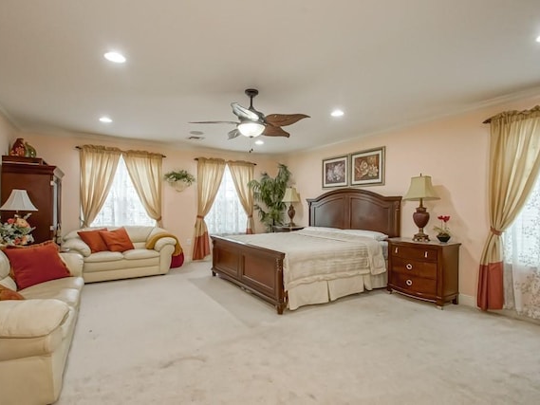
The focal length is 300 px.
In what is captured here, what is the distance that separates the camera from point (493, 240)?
3.64 metres

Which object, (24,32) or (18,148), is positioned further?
(18,148)

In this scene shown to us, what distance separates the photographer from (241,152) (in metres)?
7.28

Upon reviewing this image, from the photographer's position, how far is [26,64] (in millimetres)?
2808

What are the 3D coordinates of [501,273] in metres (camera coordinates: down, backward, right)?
(0.84, -3.58, 2.75)

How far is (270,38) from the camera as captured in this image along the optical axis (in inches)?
93.0

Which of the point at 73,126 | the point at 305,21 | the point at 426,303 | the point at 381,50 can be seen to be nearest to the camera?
the point at 305,21

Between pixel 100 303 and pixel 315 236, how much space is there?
3.37 meters

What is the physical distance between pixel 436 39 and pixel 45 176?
16.3 feet

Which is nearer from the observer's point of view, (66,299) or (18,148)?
(66,299)

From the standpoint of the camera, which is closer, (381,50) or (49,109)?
(381,50)

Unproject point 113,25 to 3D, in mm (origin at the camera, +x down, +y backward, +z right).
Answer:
(-1292, -2167, -1141)

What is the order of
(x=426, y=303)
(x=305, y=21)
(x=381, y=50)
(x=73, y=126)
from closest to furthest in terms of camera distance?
(x=305, y=21) → (x=381, y=50) → (x=426, y=303) → (x=73, y=126)

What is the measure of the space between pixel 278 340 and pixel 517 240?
3.04m

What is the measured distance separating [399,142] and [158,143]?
4.67 m

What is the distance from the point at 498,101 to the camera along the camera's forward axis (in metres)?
3.69

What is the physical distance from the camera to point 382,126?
4971mm

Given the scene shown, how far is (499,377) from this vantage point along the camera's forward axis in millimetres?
2280

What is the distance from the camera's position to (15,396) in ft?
6.03

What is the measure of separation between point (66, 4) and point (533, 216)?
4.79 meters

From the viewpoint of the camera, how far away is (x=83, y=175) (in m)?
5.52

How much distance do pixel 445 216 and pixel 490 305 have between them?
3.90 ft

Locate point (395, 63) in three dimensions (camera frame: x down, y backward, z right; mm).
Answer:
(-1287, -2775, 1155)
